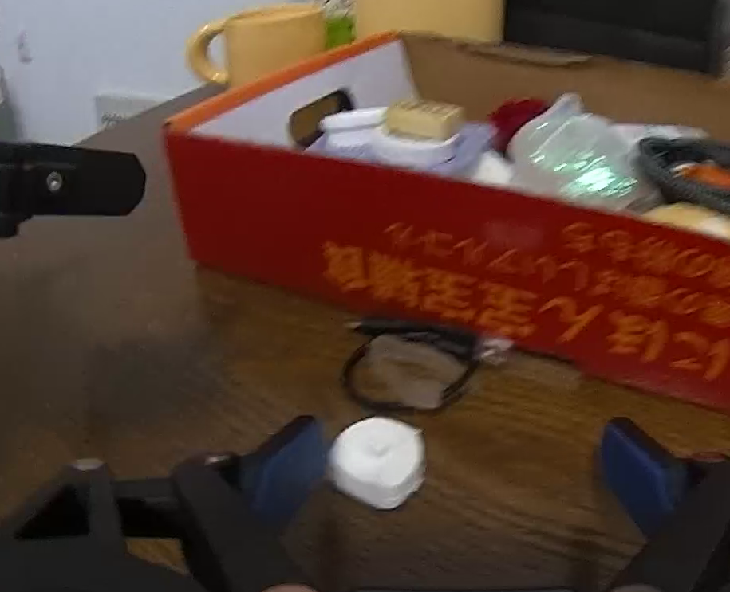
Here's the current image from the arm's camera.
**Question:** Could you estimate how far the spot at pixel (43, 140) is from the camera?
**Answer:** approx. 58.4 in

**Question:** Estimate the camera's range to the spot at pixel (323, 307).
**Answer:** approx. 9.9 in

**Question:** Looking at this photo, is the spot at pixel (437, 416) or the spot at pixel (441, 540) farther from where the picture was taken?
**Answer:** the spot at pixel (437, 416)

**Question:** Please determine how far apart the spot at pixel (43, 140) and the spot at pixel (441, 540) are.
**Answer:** approx. 67.4 in

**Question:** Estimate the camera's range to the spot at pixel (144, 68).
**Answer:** approx. 42.9 in

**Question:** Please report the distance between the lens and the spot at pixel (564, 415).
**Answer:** approx. 7.6 in

